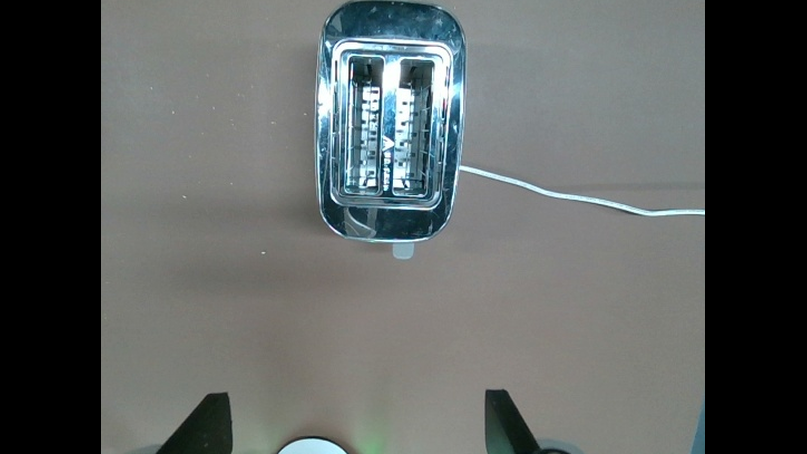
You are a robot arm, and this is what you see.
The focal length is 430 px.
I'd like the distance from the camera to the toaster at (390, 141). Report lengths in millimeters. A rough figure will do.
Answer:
452 millimeters
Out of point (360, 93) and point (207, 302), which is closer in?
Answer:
point (360, 93)
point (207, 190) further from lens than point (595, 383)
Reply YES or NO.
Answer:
NO
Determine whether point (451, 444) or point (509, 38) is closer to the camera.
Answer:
point (509, 38)
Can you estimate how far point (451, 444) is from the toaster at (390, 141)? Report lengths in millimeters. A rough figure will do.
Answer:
560 millimeters
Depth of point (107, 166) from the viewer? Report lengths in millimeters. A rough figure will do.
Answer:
611 millimeters
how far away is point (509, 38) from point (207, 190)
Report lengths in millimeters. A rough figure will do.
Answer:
482 millimeters
